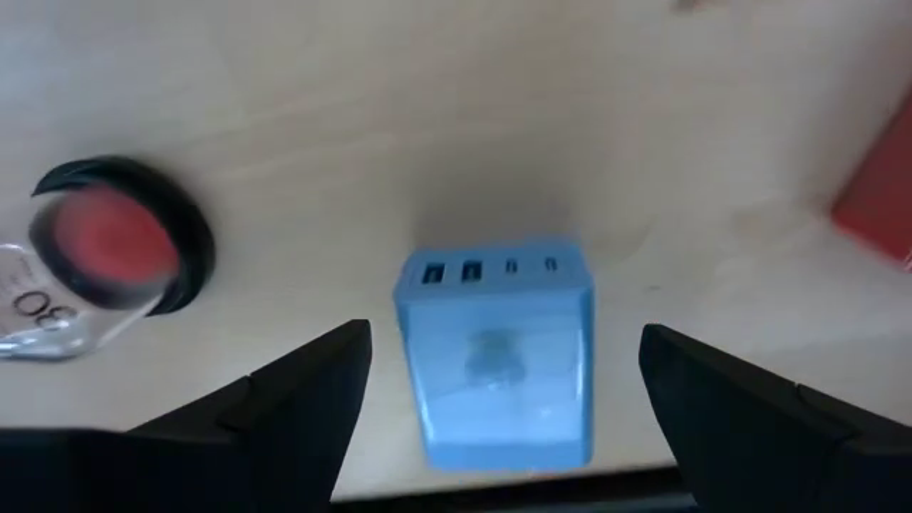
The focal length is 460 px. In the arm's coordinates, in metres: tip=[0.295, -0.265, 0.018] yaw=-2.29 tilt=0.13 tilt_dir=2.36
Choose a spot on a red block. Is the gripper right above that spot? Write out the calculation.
Red block: pixel (872, 208)
Where the gripper would land: (502, 341)
Error right in the picture ~ 0.083 m
Error up in the picture ~ 0.030 m
Picture right, in the arm's axes = (cos(yaw), sin(yaw)) = (cos(-2.29), sin(-2.29)) = (-0.659, -0.752)
Picture up, in the arm's axes = (-sin(yaw), cos(yaw)) = (0.752, -0.659)
Move = error right * picture right + error up * picture up = 0.083 * (-0.659, -0.752) + 0.030 * (0.752, -0.659) = (-0.032, -0.082) m
Goal = tip + move = (0.295, -0.265) + (-0.032, -0.082) = (0.263, -0.347) m
Length of the move = sqrt((-0.032)**2 + (-0.082)**2) = 0.088 m
Lined up (within 0.02 m)? 0.088 >= 0.02, so no
